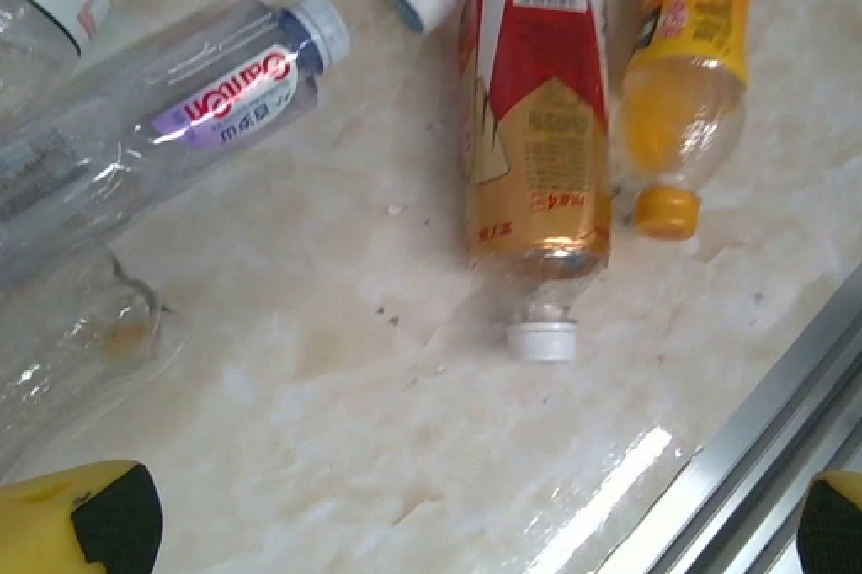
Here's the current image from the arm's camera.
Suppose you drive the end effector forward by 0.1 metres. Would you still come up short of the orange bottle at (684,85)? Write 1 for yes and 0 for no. 1
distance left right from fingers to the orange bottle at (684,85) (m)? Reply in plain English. The side-to-side move that centers the gripper on the orange bottle at (684,85) is 0.100 metres to the right.
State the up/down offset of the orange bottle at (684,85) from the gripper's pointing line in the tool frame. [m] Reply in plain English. Viewed through the wrist-mounted camera, the orange bottle at (684,85) is displaced vertically from the gripper's boresight by 0.006 metres up.
